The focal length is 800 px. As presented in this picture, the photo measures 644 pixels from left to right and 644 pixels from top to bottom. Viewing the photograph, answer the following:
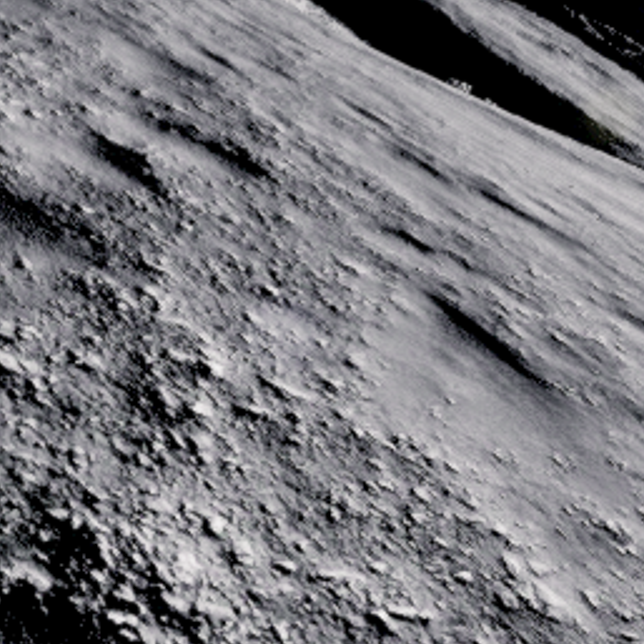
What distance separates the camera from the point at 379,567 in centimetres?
269

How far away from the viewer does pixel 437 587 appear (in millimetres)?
2708

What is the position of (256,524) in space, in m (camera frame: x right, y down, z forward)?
(-0.17, 0.61, 2.66)

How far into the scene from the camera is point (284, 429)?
10.3 ft

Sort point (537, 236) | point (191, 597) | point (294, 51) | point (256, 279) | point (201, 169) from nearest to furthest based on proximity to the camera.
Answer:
1. point (191, 597)
2. point (256, 279)
3. point (201, 169)
4. point (537, 236)
5. point (294, 51)

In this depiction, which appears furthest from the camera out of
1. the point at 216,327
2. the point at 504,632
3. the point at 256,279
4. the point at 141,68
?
the point at 141,68

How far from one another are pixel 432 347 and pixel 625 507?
1.27 metres

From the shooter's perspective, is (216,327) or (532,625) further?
(216,327)

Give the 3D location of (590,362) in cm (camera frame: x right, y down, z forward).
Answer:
(176, 26, 508)

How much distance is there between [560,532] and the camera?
10.6 feet

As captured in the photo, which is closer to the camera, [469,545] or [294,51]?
[469,545]

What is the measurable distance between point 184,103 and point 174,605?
4890 mm

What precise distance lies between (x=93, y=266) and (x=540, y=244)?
4837 mm

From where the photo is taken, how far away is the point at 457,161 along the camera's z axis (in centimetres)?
934

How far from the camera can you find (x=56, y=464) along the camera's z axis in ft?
8.47

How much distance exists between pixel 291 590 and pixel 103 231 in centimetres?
214

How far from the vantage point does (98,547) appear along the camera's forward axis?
2375 millimetres

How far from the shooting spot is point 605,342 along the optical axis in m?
5.58

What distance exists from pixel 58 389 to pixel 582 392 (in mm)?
2916

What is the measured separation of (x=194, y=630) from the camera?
225 cm

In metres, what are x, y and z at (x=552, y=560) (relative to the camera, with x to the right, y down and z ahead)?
(0.89, 0.88, 3.06)

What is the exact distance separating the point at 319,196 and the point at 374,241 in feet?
2.10
